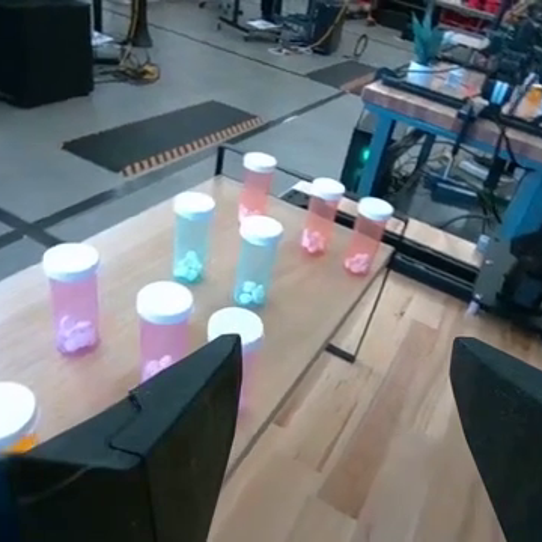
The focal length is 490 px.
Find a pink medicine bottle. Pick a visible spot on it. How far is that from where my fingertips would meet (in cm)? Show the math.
Where the fingertips would meet: at (357, 360), depth ≈ 11.0 cm
Pink medicine bottle: at (327, 187), depth ≈ 39.4 cm
Forward = object depth - fingertip depth = 39.4 - 11.0 = 28.4 cm
Right of the fingertips ≈ 0.2 cm
Down from the fingertips ≈ -9.0 cm
Distance = √(forward² + right² + down²) = √(28.4² + 0.2² + (-9.0)²) = 29.8 cm
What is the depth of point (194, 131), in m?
3.224
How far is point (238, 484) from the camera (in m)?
0.391
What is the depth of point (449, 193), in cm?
269.3
